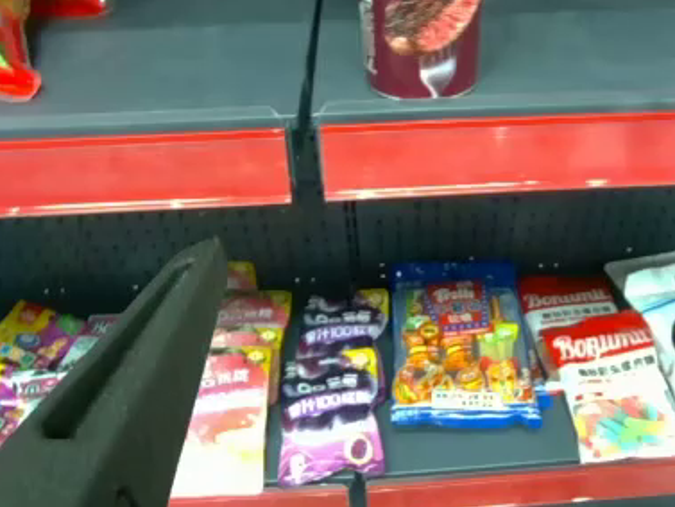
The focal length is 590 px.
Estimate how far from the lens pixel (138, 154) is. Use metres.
0.333
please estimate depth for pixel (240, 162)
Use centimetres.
32.9
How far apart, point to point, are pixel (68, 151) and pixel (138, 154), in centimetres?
3.8
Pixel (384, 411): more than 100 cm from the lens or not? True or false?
False
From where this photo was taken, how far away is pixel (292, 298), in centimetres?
78.9
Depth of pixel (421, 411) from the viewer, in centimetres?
61.6
